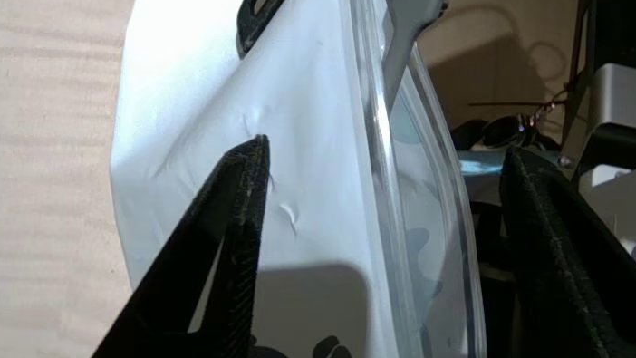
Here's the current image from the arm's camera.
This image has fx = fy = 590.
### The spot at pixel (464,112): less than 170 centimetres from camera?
Yep.

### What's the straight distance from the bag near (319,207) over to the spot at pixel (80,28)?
Approx. 17.1 centimetres.

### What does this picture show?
A white plastic pouch with a clear zip-style opening sits on a light wood-like surface between two black gripper fingers, with a grey object at the opening and dark clutter to the right.

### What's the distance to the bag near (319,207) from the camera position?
Approx. 13.6 centimetres.

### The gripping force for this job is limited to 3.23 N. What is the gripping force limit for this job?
3.23 N

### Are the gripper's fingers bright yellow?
No, they are black.

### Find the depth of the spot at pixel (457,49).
Approx. 114.5 centimetres.

